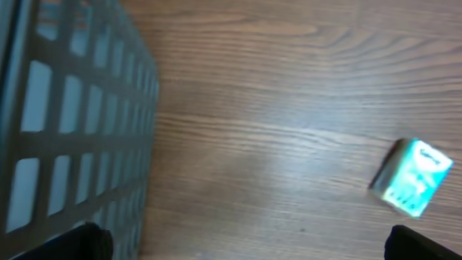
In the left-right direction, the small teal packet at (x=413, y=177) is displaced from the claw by one hundred seventy-seven millimetres to the right.
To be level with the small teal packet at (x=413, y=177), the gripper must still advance one hundred eighty-six millimetres.
